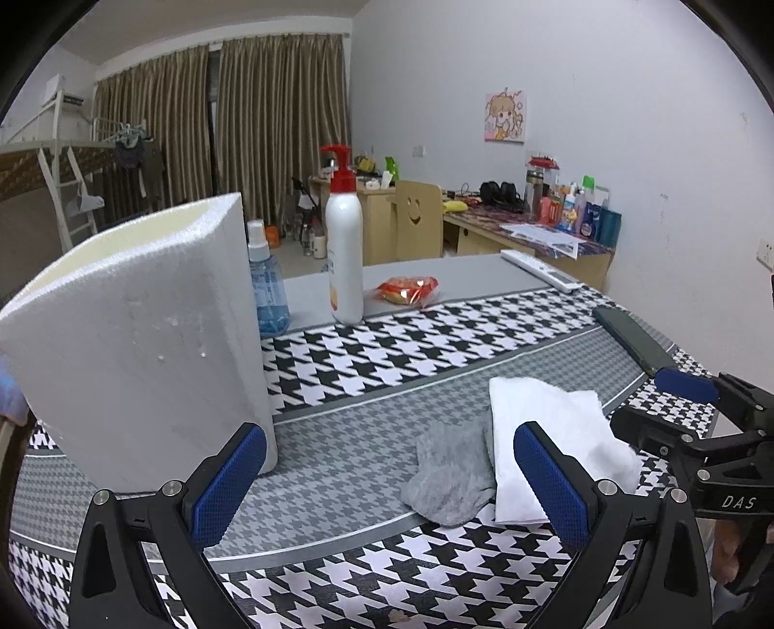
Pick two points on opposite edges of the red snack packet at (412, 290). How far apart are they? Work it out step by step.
Physical size ≈ 7.7 cm
Opposite edges: (376, 292), (434, 290)
Size in pixels = √((434 - 376)² + (292 - 290)²) = 58 px
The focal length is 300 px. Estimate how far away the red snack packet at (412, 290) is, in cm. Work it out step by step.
Depth = focal length × physical size / size in pixels = 300 × 7.7 / 58 = 39.8 cm
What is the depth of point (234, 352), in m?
0.123
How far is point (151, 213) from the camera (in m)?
2.322
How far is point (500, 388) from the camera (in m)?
0.212
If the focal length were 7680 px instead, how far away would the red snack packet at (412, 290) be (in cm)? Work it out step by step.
Depth = focal length × physical size / size in pixels = 7680 × 7.7 / 58 = 1019.6 cm
